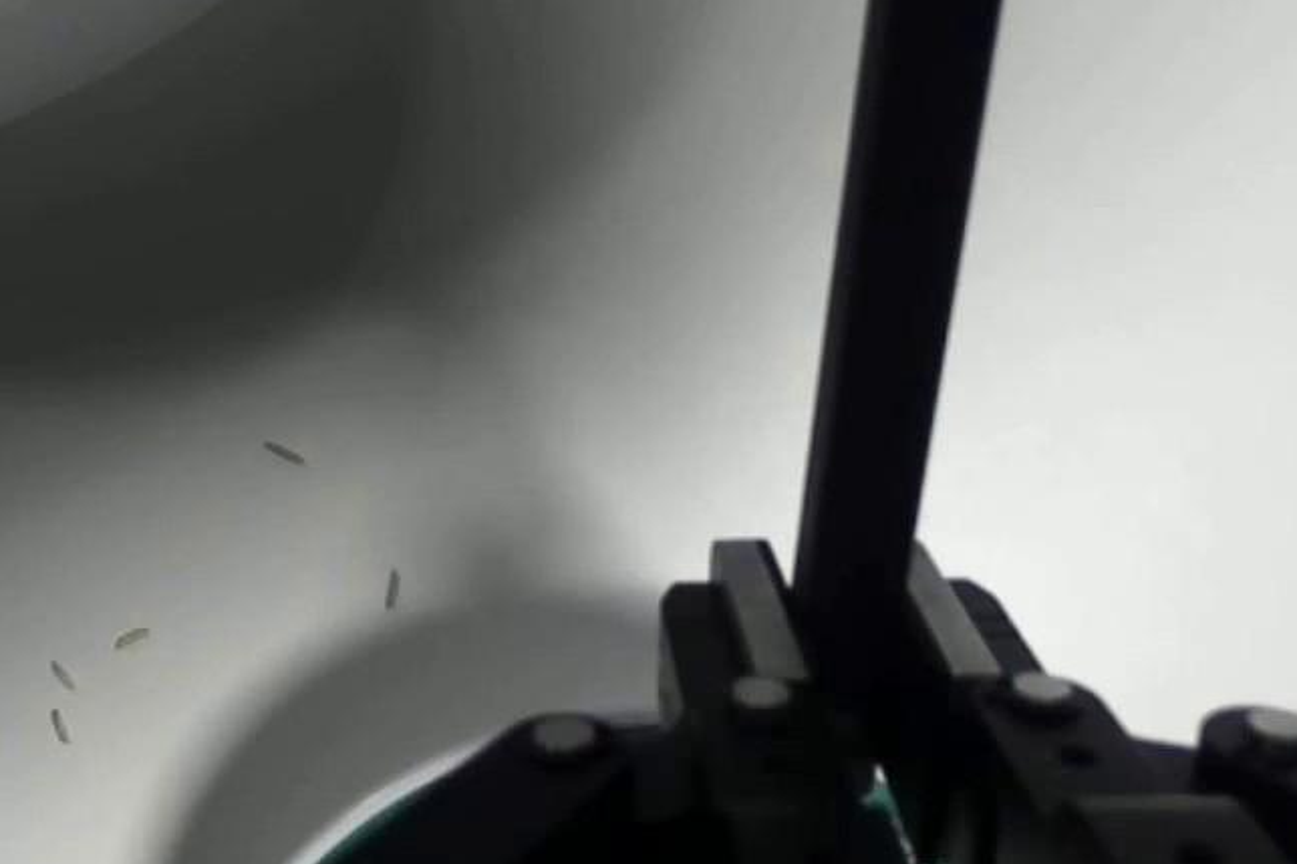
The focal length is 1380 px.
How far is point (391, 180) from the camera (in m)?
0.26
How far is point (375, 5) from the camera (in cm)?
25.0
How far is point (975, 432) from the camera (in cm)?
28.5
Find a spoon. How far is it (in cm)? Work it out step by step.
Pixel: (913, 184)
Edges: (840, 210), (966, 228)
Apparent span = √((966 − 840)² + (228 − 210)²) = 127 px
Real span ≈ 1.2 cm
Distance from the camera = focal length × real span ÷ apparent span = 1380 × 1.2 ÷ 127 = 13.0 cm
